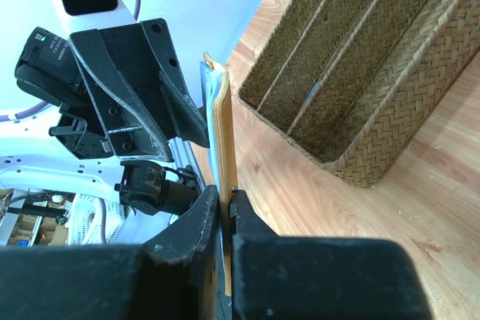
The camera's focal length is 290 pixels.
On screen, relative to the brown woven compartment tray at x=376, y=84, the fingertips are lower.
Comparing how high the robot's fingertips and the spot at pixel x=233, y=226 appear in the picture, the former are higher.
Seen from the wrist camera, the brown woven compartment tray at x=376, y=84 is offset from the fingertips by 16.0 cm to the right.
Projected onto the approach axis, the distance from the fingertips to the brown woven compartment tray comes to 18.7 cm.
